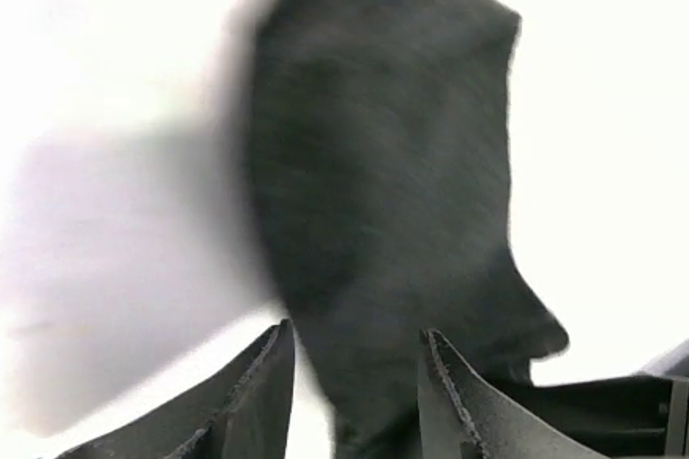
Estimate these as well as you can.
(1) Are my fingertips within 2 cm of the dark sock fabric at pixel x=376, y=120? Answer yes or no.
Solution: no
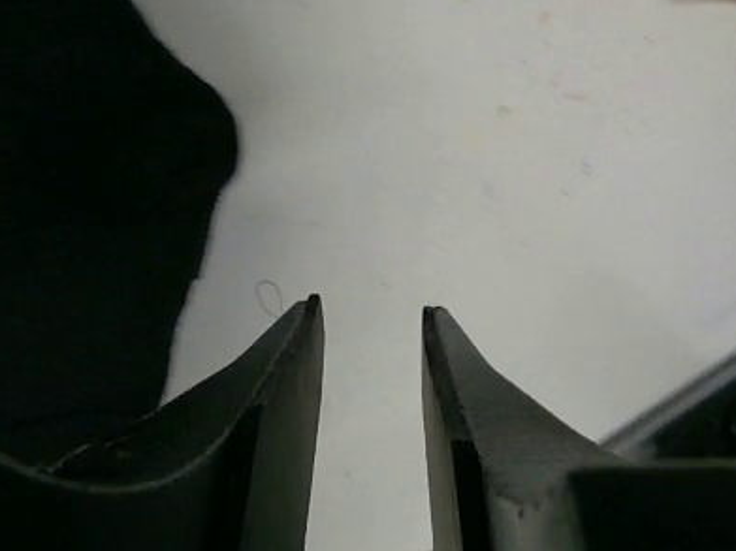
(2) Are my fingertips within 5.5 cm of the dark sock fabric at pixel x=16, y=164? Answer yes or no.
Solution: no
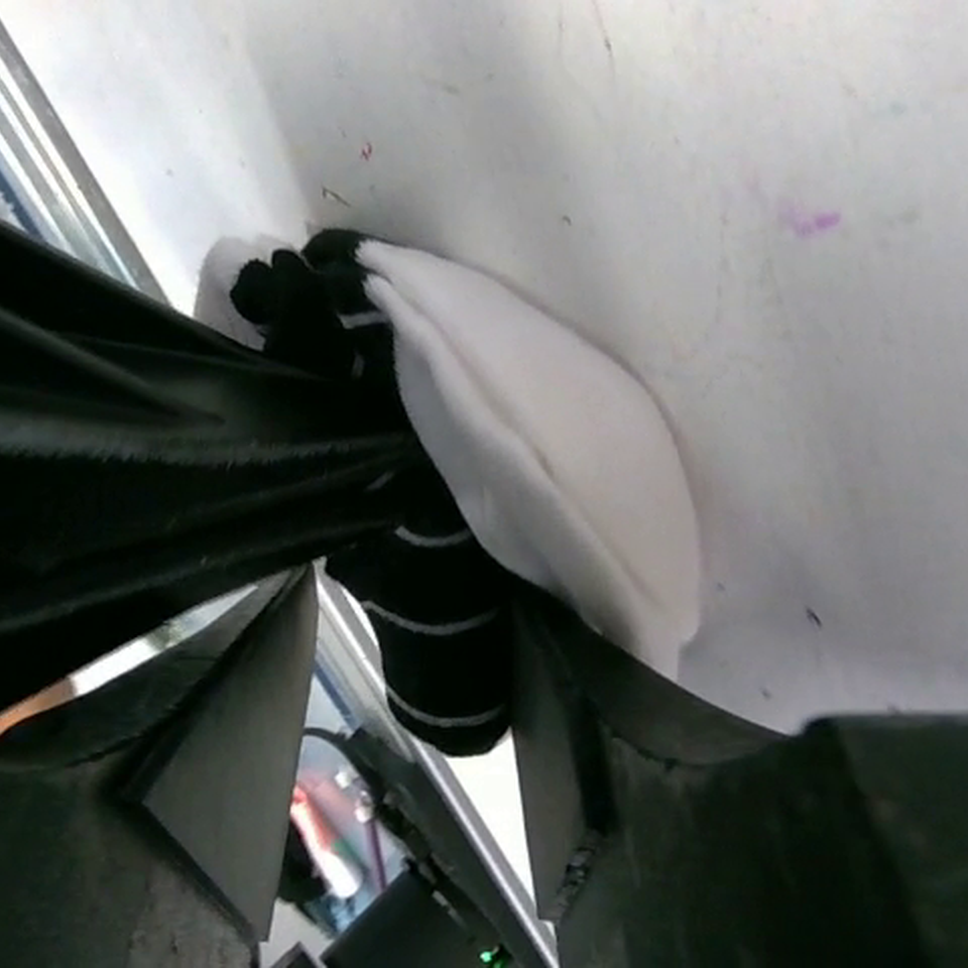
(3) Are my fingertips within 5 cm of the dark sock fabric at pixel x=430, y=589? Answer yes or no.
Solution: yes
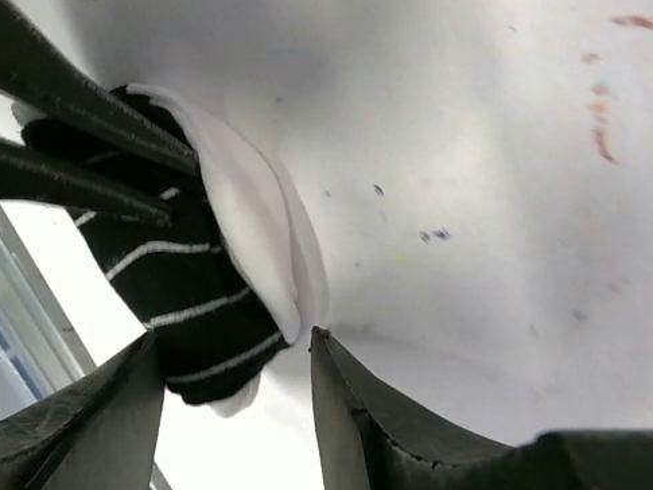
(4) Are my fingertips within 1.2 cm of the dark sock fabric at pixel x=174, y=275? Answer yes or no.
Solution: no
